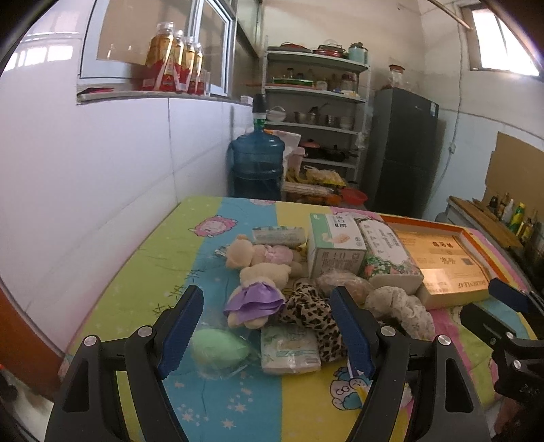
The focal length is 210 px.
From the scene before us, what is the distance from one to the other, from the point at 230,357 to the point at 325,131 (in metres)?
2.27

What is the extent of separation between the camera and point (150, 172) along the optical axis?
36.1 cm

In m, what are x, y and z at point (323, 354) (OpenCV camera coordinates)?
(0.050, 0.111, 0.164)

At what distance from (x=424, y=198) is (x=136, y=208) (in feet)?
8.03

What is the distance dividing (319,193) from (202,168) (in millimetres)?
606

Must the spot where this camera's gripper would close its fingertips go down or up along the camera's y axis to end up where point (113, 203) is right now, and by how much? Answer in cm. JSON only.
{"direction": "up", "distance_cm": 8.1}

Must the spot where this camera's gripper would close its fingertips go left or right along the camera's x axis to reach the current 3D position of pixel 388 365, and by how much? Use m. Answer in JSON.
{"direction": "right", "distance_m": 0.041}

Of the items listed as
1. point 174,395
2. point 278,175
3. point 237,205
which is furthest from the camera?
point 278,175

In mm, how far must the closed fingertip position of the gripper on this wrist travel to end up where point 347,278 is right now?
112

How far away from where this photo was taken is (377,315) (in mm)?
193

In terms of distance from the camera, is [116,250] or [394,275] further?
[116,250]

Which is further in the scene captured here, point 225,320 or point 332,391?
point 225,320

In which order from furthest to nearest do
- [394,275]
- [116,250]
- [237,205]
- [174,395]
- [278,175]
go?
[278,175]
[237,205]
[116,250]
[394,275]
[174,395]

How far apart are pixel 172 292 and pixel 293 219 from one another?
0.27 metres

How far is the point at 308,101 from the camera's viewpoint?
1855 mm

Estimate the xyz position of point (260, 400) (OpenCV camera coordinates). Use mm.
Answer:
(-7, 150, 144)

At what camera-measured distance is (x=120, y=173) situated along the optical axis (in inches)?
10.67

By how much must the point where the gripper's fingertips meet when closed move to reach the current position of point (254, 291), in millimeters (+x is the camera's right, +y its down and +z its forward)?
(-13, 21, 63)

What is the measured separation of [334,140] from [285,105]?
64.3 cm

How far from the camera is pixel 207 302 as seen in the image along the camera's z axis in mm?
239

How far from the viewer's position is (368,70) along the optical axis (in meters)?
1.35

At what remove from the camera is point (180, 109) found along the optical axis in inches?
16.82

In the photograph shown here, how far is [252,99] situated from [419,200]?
1905 millimetres

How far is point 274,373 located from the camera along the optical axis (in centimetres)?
15.9

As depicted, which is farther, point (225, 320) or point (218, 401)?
point (225, 320)

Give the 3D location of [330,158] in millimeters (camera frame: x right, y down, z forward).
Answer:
(617, -739, 1932)

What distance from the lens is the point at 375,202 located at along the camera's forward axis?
1.86 metres
